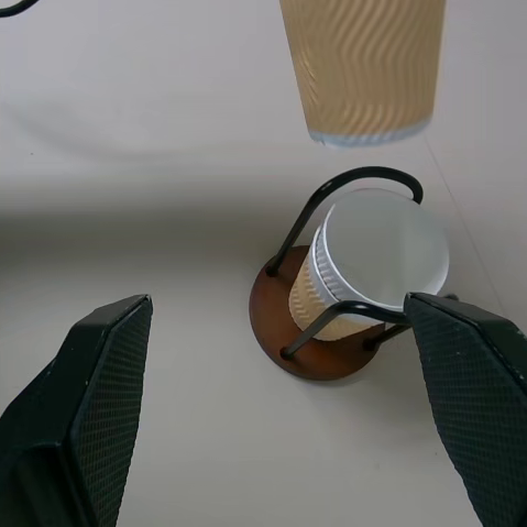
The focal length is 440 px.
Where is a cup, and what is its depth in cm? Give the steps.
Pixel: (364, 54)
Opposite edges: (295, 72), (437, 72)
Apparent size = 437 - 295 = 142 px
Physical size ≈ 5.7 cm
Depth = focal length · physical size / apparent size = 440 · 5.7 / 142 = 17.7 cm
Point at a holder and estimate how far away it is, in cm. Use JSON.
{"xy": [310, 359], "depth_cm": 30.9}
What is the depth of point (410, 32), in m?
0.159
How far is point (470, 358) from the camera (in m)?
0.077
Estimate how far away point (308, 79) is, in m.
0.178
